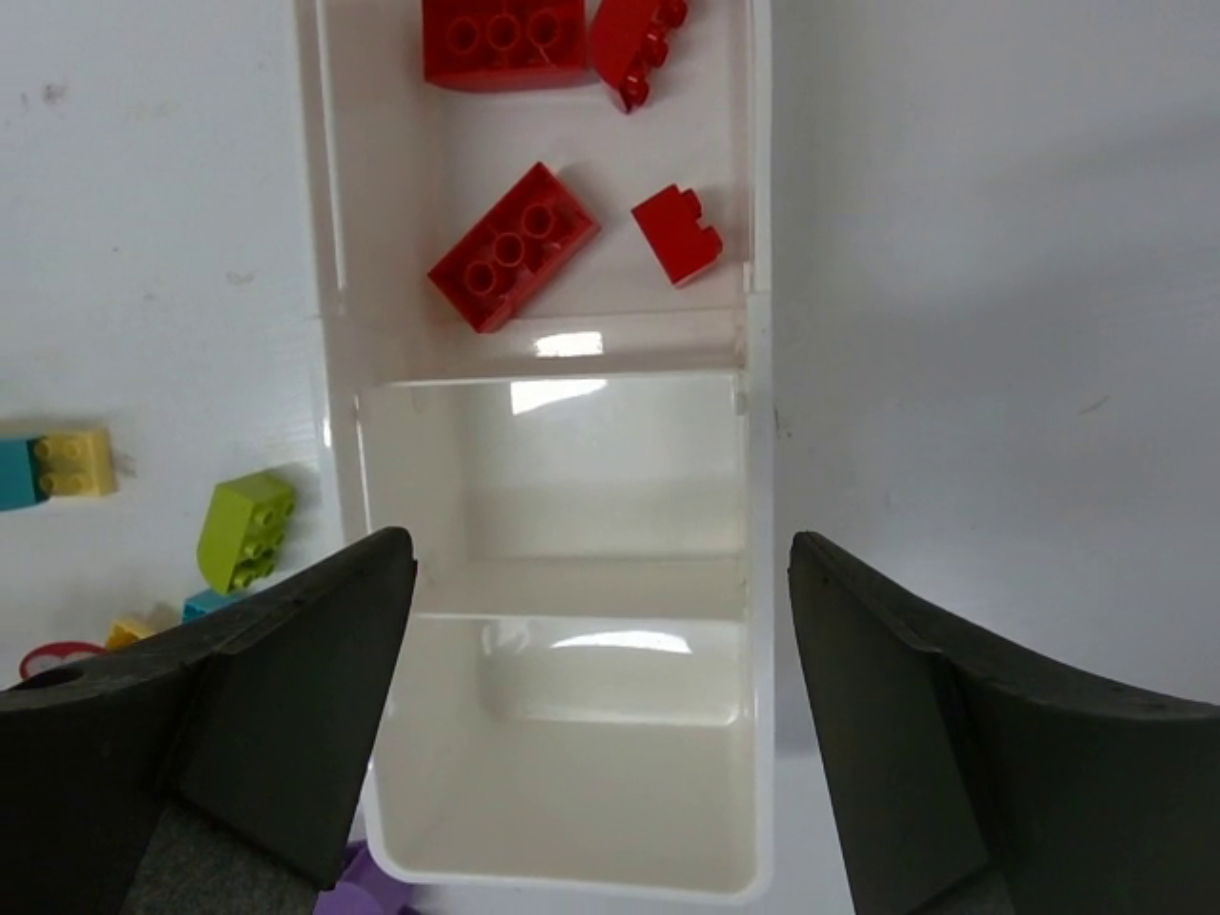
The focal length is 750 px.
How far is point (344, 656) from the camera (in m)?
0.12
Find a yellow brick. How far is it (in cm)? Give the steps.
Location: (73, 458)
Edge pixels: (72, 433), (77, 494)
Apparent size = √((77 − 72)² + (494 − 433)²) = 61 px
Actual size ≈ 2.9 cm
Distance = focal length × actual size / apparent size = 750 × 2.9 / 61 = 35.7 cm
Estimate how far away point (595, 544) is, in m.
0.33
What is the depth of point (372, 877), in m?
0.35
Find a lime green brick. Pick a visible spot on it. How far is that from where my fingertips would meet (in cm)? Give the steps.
Where the fingertips would meet: pixel (597, 548), depth ≈ 14.9 cm
Lime green brick: pixel (252, 506), depth ≈ 31.9 cm
Forward = object depth − fingertip depth = 31.9 − 14.9 = 17.0 cm
Right of the fingertips ≈ -15.5 cm
Down from the fingertips ≈ 0.4 cm
Total distance = √(forward² + right² + down²) = √(17.0² + (-15.5)² + 0.4²) = 23.0 cm
